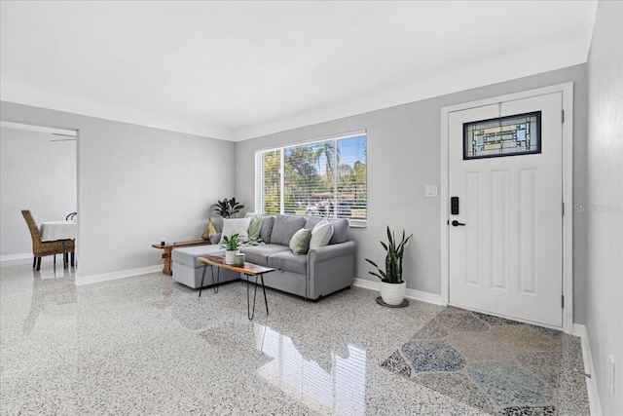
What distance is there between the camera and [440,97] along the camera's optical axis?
132 inches

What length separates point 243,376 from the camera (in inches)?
79.3

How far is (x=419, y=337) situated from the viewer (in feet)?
8.48

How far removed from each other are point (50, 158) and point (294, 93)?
581 centimetres

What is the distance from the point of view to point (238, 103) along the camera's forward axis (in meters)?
4.34

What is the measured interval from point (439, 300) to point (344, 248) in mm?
1208

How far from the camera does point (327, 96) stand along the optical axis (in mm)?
4020

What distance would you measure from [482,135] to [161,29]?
307cm

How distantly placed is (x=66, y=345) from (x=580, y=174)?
174 inches

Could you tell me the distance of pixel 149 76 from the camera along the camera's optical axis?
338 cm

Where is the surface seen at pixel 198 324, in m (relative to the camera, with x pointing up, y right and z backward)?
(-1.08, -1.05, -2.85)

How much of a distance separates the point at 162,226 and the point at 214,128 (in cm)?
198

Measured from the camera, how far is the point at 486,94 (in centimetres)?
308

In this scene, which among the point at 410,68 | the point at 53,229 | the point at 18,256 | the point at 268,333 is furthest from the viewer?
the point at 18,256

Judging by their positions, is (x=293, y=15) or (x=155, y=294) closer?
(x=293, y=15)

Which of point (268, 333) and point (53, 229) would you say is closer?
point (268, 333)

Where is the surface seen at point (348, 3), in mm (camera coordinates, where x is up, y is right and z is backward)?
(1418, 260, -2131)

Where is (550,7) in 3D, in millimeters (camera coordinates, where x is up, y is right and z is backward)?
(1421, 1694, -2178)

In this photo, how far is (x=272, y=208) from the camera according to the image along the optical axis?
545 cm

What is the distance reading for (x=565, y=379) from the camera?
1.98 meters

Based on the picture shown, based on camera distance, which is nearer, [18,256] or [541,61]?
[541,61]

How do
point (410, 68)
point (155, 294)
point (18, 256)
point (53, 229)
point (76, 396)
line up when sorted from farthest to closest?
point (18, 256), point (53, 229), point (155, 294), point (410, 68), point (76, 396)

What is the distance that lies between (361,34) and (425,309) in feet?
8.92
